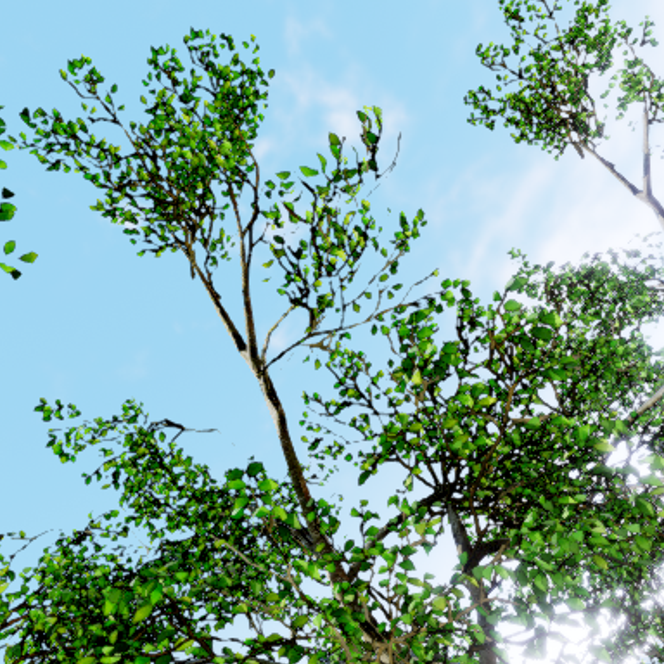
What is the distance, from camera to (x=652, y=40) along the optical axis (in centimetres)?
1101

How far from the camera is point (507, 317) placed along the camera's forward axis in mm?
3954

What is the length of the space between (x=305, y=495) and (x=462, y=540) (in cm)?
223

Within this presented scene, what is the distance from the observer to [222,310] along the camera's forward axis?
8.09 m

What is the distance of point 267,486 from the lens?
10.6 feet

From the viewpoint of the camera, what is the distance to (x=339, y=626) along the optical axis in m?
4.60

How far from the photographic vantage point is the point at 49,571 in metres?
5.97

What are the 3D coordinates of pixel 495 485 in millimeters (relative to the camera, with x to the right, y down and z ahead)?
(2379, 2272, 8036)

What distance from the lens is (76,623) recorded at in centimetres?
572

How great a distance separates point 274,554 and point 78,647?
249 centimetres

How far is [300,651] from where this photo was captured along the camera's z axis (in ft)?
12.9

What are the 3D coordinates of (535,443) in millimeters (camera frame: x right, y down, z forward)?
(2747, 1548, 7507)

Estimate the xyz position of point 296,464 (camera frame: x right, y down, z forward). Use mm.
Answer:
(-523, 1958, 7931)

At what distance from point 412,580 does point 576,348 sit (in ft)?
20.8

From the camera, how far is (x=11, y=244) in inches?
160
